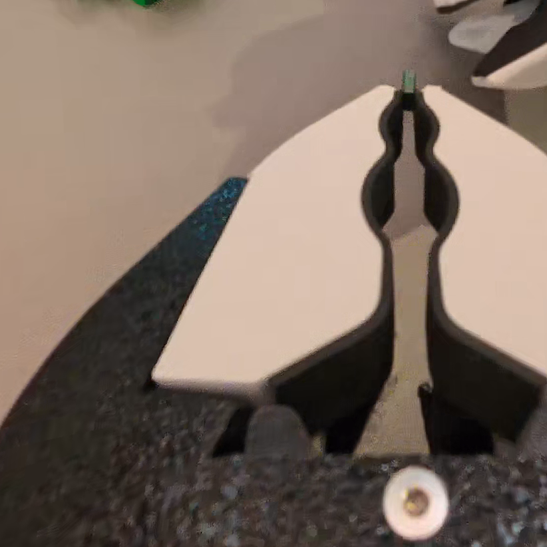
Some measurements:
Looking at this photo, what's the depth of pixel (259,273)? 83 mm
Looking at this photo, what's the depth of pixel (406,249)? 194 mm
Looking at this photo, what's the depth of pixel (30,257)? 162 mm
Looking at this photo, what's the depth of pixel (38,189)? 169 mm
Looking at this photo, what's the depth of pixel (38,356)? 154 mm
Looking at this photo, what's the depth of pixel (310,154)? 101 mm
